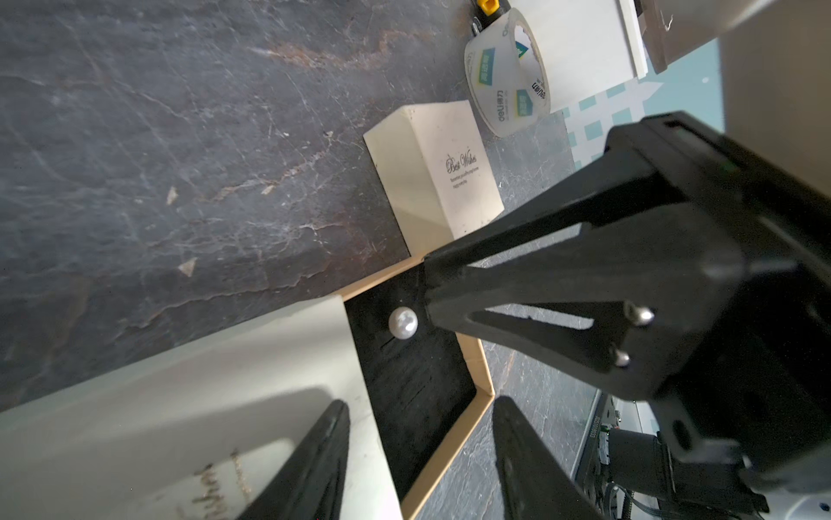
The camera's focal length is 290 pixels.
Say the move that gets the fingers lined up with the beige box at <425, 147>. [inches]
right: 0.1 inches, up: 2.5 inches
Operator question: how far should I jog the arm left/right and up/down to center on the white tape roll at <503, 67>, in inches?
right: 3.2 inches, up: 4.3 inches
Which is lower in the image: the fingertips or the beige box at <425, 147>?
the fingertips
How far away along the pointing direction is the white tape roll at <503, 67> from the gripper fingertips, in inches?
approximately 10.1 inches
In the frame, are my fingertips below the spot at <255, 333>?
yes
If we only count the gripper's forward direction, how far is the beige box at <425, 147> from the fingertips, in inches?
approximately 4.0 inches
